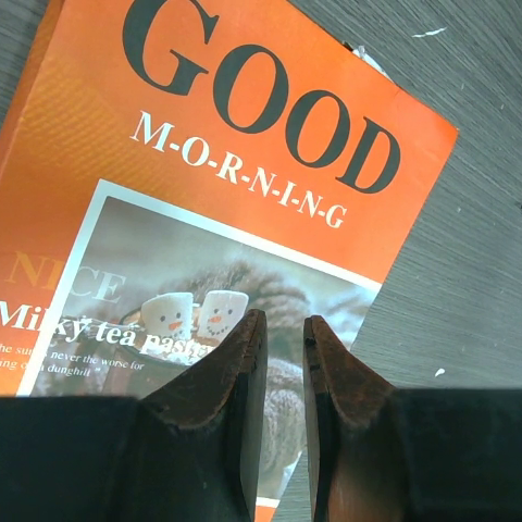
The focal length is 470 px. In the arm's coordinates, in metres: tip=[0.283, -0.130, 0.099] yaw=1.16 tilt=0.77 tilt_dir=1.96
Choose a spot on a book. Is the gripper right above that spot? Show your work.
Book: pixel (218, 162)
Where the gripper would land: (209, 269)
Gap right in the picture ~ 0.005 m
Gap up in the picture ~ 0.044 m
Picture right, in the arm's axes = (cos(yaw), sin(yaw)) = (cos(1.16), sin(1.16)) = (0.399, 0.917)
Picture up, in the arm's axes = (-sin(yaw), cos(yaw)) = (-0.917, 0.399)
Move = gap right * picture right + gap up * picture up = 0.005 * (0.399, 0.917) + 0.044 * (-0.917, 0.399) = (-0.038, 0.022) m
New position = tip + move = (0.283, -0.130) + (-0.038, 0.022) = (0.245, -0.108) m
Distance to move = sqrt((-0.038)**2 + 0.022**2) = 0.044 m
Lined up (within 0.02 m)? 0.044 >= 0.02, so no
